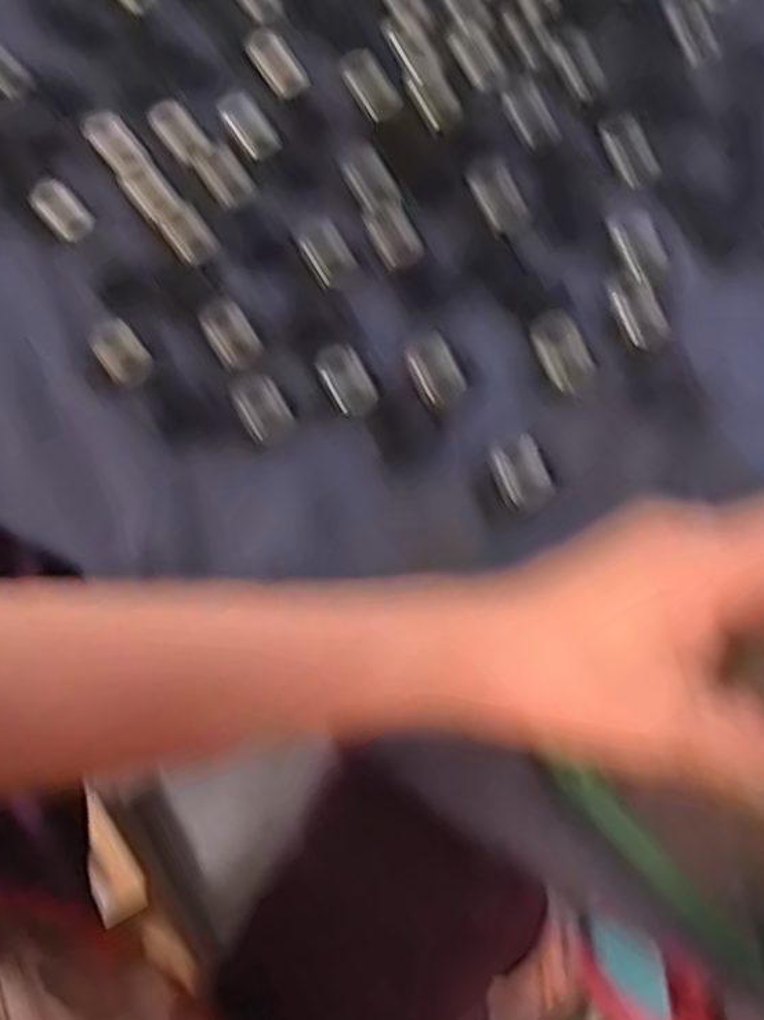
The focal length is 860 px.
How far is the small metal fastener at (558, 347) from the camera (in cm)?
39.6
